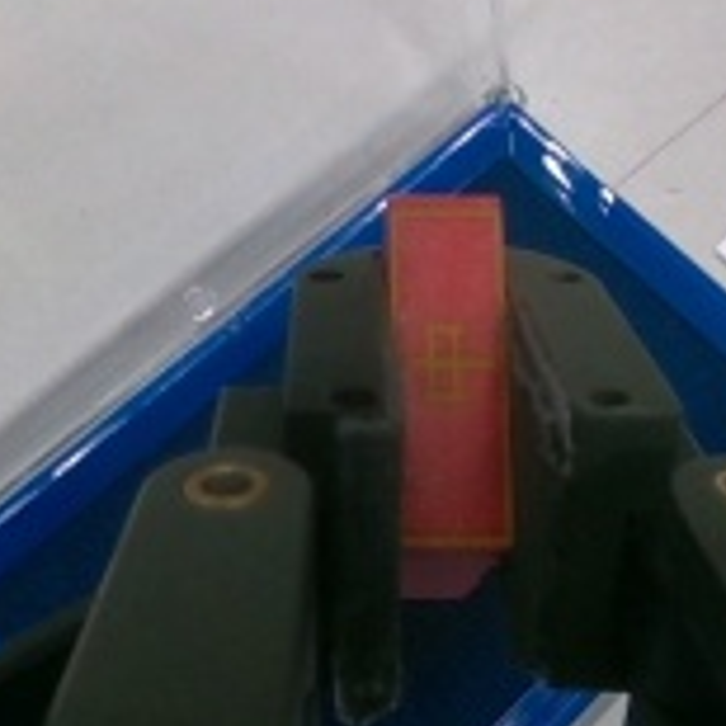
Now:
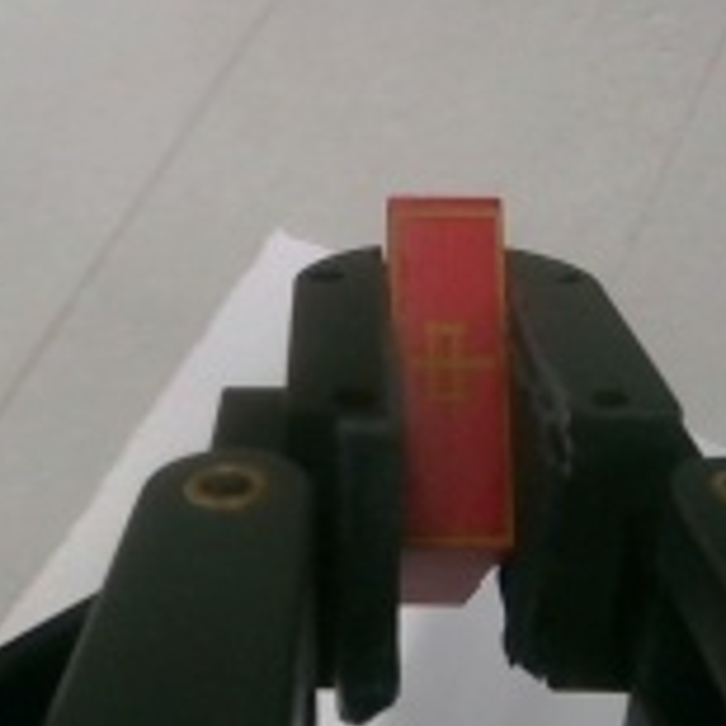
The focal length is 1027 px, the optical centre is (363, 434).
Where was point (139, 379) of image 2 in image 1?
out of view
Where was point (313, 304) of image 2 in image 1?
on the gripper
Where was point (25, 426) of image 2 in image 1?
out of view
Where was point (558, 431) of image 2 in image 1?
on the gripper
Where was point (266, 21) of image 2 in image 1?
out of view
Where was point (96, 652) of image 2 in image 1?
on the gripper
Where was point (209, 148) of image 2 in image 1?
out of view
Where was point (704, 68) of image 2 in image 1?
out of view
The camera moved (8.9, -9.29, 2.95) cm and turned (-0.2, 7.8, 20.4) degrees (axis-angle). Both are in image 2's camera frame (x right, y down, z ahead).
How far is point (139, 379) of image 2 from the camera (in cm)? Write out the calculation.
In image 1: out of view, so can't triangulate
Depth ≈ 19.0 cm
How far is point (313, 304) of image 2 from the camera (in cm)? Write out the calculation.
In image 1: it moves with the camera, so can't triangulate
Depth ≈ 10.5 cm
